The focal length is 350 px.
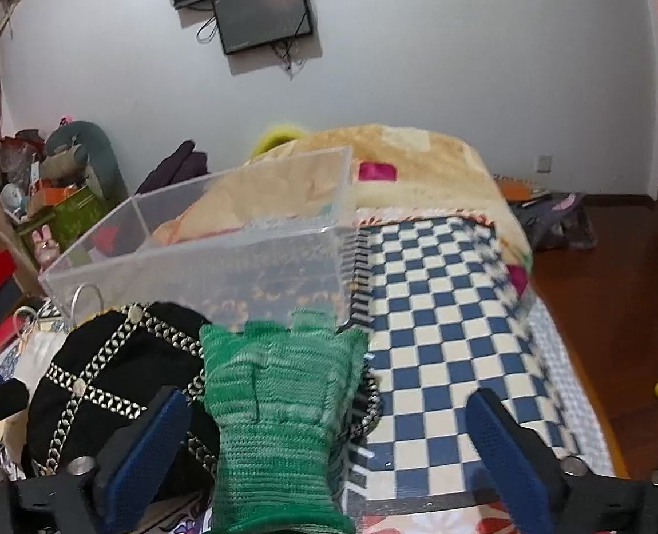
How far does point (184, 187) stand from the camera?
13.50 inches

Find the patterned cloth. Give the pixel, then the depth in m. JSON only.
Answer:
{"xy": [438, 307], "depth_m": 0.218}

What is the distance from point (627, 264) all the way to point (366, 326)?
62.22 inches

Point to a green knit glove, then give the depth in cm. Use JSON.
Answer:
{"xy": [277, 422], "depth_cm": 12.5}

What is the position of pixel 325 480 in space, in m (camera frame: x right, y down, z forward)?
(-0.001, 0.081, 0.118)

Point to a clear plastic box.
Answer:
(220, 250)

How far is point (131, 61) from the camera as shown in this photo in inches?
52.89

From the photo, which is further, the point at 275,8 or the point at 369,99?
the point at 369,99

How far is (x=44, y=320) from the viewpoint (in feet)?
1.09

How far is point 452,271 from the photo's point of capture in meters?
0.25

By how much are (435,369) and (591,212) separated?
6.454 ft

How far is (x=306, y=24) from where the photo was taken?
4.002 feet

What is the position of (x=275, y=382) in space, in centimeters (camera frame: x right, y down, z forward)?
(-2.2, 4.6, 13.6)

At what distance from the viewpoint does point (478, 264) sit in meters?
0.24

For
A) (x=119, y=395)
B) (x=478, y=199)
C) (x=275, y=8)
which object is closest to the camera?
(x=119, y=395)

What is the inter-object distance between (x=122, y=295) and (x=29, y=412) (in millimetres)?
119

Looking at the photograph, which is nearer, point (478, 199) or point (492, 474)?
point (492, 474)

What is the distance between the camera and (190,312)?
17.6 centimetres

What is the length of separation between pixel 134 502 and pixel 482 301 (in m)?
0.21

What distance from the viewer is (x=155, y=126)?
1536 millimetres
